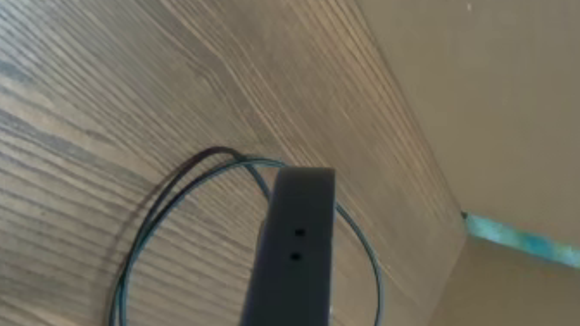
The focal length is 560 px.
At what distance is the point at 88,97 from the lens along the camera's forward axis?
36.0cm

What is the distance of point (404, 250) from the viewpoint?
77.4cm

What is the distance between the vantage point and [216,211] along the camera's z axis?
0.47m

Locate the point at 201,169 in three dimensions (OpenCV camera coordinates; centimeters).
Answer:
(-7.1, 0.6, 44.9)

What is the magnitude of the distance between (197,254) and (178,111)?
0.12m

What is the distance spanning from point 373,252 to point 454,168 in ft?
0.59

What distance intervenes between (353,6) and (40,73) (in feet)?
1.05

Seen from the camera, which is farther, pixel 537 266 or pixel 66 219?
pixel 537 266

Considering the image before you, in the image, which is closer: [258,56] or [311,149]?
[258,56]

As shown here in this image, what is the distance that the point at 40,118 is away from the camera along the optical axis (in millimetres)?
338

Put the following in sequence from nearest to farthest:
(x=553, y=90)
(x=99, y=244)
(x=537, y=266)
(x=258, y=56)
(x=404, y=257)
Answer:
(x=99, y=244)
(x=258, y=56)
(x=553, y=90)
(x=404, y=257)
(x=537, y=266)

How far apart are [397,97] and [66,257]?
16.76 inches

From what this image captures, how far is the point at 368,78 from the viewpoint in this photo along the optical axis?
605 millimetres

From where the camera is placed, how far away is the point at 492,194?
793 millimetres

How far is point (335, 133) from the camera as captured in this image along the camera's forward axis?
1.911ft

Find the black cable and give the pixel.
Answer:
[125, 288]

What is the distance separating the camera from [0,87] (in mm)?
316

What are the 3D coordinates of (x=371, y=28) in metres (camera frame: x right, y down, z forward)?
(0.084, -0.137, 0.588)
